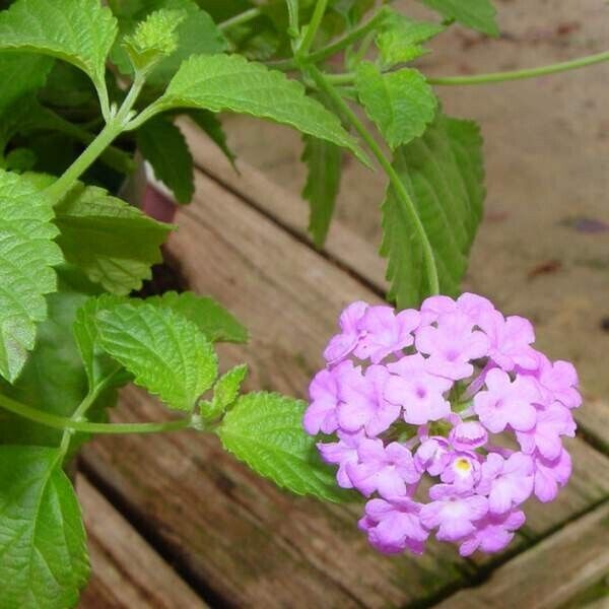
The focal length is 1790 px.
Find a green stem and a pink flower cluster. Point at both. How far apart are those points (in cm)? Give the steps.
Green stem: at (389, 173), depth ≈ 26.5 cm
Pink flower cluster: at (442, 421), depth ≈ 23.4 cm
Difference across the image ≈ 3.5 cm
Depth difference = 26.5 - 23.4 = 3.1 cm
Distance = sqrt(difference across the image^2 + depth difference^2) = sqrt(3.5^2 + 3.1^2) = 4.7 cm
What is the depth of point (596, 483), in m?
0.32
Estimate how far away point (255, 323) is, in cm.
35.5
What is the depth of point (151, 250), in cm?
27.4
